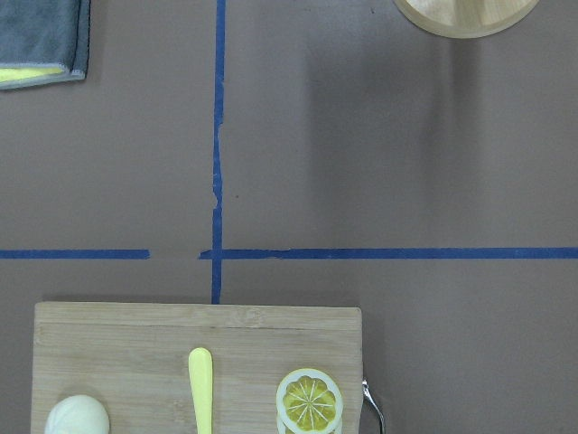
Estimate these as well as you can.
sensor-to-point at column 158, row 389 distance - 40 centimeters
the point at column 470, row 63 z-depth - 39 centimeters
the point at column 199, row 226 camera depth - 42 centimeters
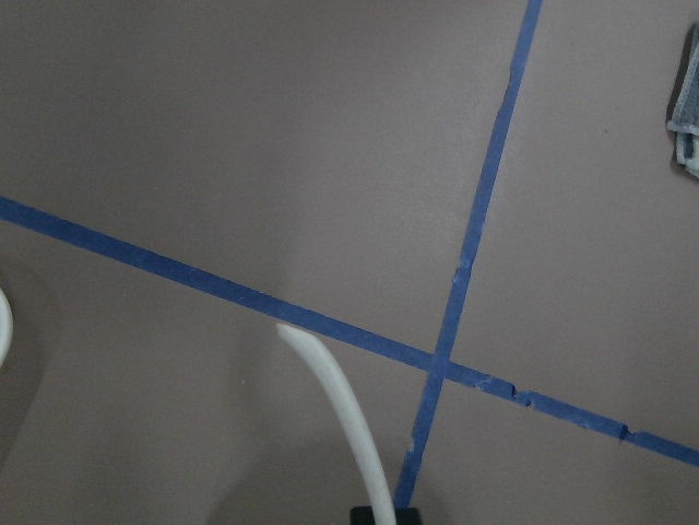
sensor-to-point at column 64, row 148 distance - 25 centimeters
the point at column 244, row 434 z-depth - 25 centimeters
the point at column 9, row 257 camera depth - 23 centimeters
